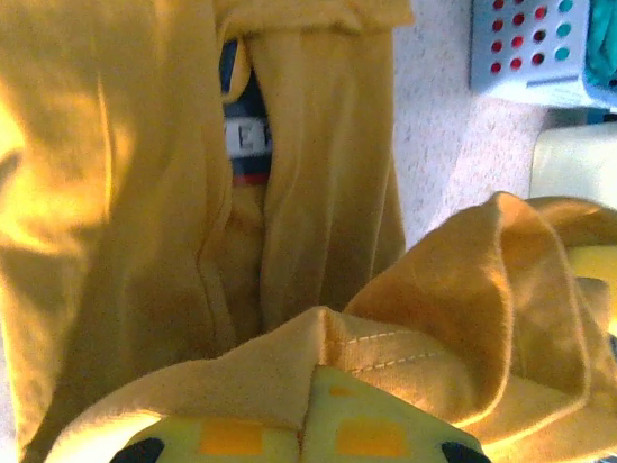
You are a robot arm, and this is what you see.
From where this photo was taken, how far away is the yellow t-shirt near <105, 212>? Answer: Around 6.9in.
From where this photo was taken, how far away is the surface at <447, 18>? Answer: Around 12.5in.
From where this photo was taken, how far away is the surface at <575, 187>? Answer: Around 15.3in.
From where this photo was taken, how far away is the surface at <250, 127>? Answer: Around 8.6in.
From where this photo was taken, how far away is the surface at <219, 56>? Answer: Around 7.9in.
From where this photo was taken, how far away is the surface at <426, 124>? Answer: Around 12.3in.
